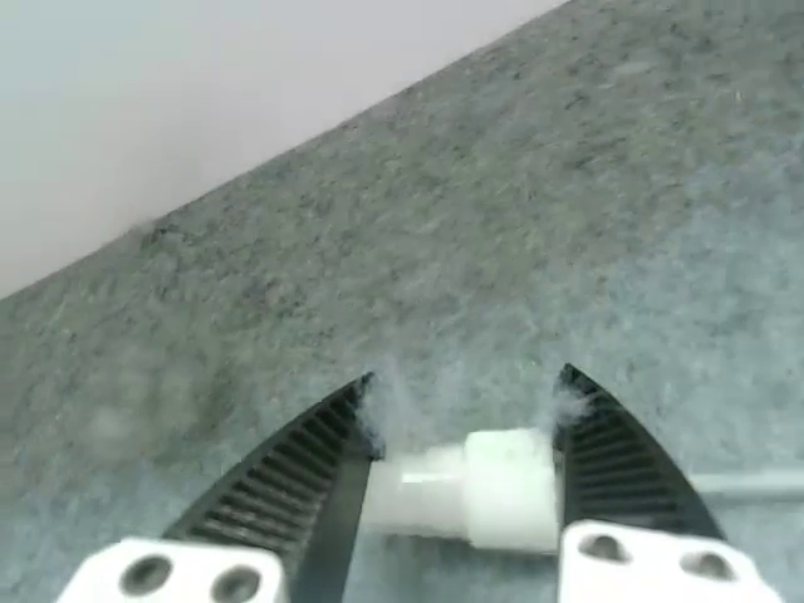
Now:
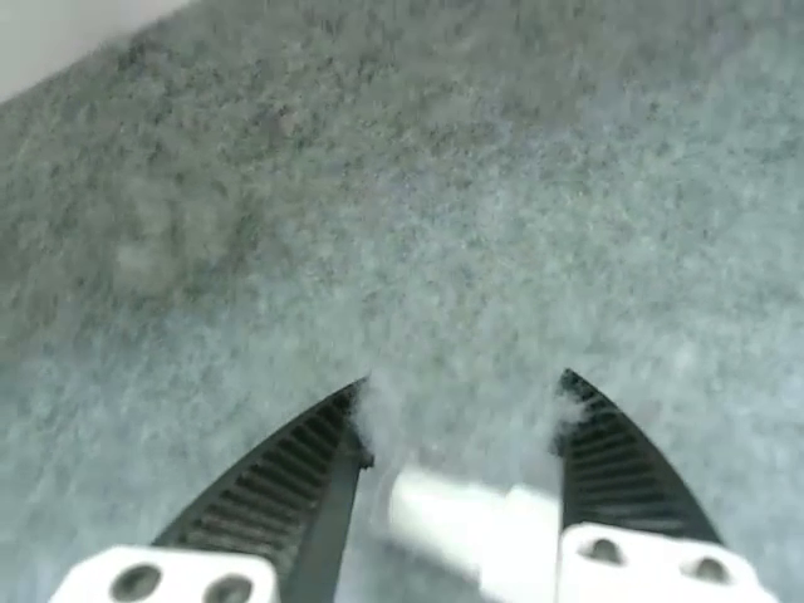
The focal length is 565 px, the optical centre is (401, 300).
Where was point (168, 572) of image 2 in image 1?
on the gripper
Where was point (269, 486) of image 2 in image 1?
on the gripper
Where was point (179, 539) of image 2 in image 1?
on the gripper
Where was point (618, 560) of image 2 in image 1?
on the gripper
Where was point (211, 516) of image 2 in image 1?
on the gripper
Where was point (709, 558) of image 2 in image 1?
on the gripper
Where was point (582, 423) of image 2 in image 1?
on the gripper
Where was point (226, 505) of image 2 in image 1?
on the gripper
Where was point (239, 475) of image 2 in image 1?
on the gripper
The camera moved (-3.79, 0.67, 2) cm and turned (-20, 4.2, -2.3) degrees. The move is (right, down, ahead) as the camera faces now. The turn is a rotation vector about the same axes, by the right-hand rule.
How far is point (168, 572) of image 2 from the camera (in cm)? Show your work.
Same point in image 1: it moves with the camera, so can't triangulate
Depth by eye ~ 7.2 cm
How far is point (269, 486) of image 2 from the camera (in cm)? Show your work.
Same point in image 1: it moves with the camera, so can't triangulate
Depth by eye ~ 9.4 cm
